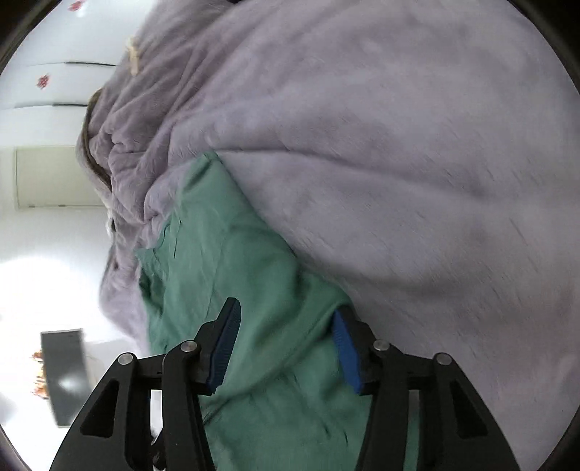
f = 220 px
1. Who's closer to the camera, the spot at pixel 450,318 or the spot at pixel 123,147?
the spot at pixel 450,318
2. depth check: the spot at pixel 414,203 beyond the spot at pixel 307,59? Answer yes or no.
no
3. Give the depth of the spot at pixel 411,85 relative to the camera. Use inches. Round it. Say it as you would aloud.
four inches
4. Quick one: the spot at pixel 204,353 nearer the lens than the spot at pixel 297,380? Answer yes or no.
yes
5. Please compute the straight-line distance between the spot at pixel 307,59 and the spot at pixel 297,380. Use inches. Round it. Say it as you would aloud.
ten inches
